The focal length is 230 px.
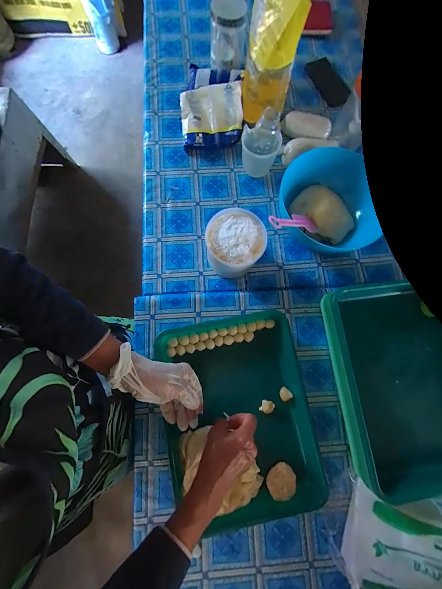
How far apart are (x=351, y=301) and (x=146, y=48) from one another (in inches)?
35.87

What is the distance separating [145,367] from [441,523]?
1.800 ft

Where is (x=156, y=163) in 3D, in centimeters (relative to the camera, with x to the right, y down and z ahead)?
(-17.3, -35.2, 61.7)

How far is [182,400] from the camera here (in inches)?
13.83

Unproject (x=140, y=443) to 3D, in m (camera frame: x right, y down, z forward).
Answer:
(-0.158, 0.293, 0.451)

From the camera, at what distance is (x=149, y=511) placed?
42.7 cm

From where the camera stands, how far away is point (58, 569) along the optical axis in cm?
88.7

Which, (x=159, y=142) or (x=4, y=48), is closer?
(x=159, y=142)

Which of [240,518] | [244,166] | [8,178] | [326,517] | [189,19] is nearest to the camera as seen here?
[240,518]

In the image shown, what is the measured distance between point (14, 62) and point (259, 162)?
179.1cm

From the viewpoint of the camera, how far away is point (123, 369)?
31.1 cm

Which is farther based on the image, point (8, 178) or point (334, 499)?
point (8, 178)

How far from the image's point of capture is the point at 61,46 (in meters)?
1.485

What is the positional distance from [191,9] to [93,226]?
94.8cm

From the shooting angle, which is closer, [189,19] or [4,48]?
[189,19]

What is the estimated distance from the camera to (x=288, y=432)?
455 millimetres

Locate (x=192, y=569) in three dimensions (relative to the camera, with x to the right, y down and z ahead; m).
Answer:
(-0.052, 0.493, 0.411)

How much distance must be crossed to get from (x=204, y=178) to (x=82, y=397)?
1.819 ft

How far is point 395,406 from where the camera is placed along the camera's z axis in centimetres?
43.2

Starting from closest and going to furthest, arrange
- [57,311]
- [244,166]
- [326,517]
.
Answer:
[57,311] < [326,517] < [244,166]

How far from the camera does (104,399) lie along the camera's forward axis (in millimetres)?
358

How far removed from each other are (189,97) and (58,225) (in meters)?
0.984

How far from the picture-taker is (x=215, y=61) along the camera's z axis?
646 mm
